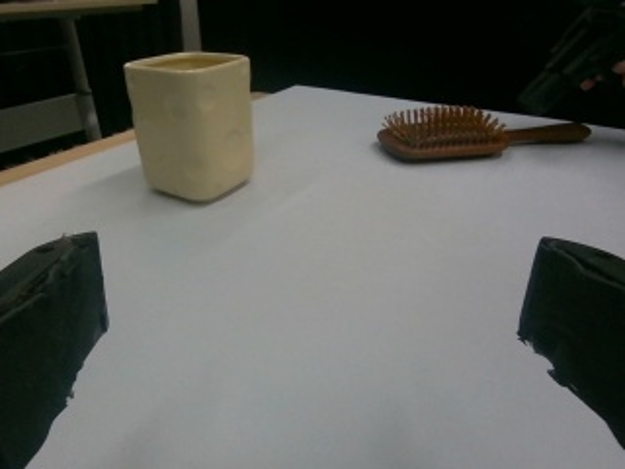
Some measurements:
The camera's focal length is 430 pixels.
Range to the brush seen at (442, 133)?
462 mm
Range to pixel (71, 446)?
168 mm
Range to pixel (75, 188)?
382 mm
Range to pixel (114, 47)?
2073 mm
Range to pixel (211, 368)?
208 mm
